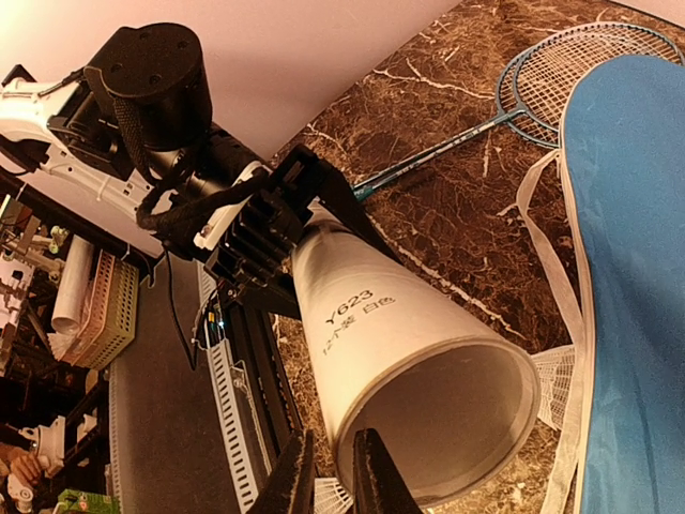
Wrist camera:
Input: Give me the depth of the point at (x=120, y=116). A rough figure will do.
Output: 0.16m
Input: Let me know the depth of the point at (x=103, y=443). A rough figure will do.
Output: 0.61m
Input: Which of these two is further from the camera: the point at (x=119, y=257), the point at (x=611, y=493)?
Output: the point at (x=119, y=257)
